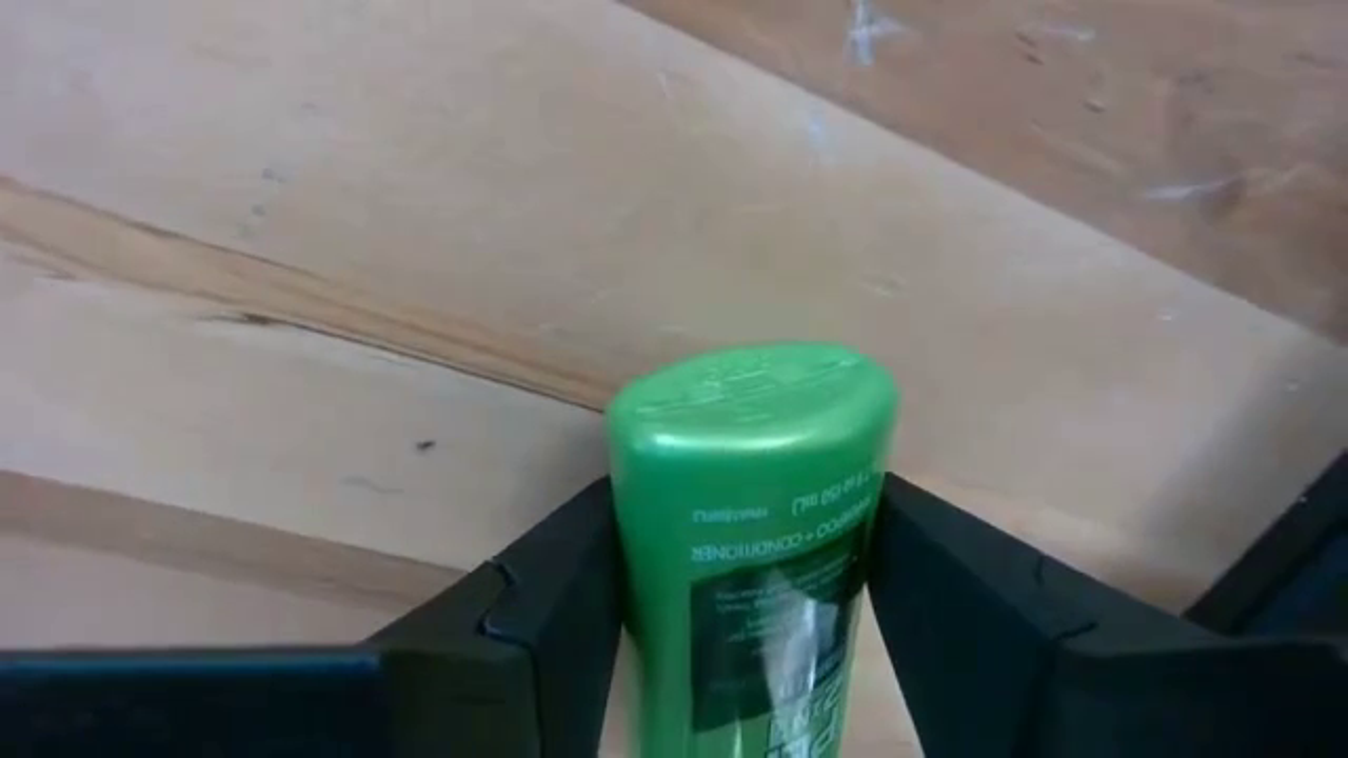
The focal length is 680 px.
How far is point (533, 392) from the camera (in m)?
0.096
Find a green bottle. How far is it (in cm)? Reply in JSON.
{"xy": [750, 550], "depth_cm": 8.0}
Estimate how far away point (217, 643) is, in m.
0.114
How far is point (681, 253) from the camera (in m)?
0.089
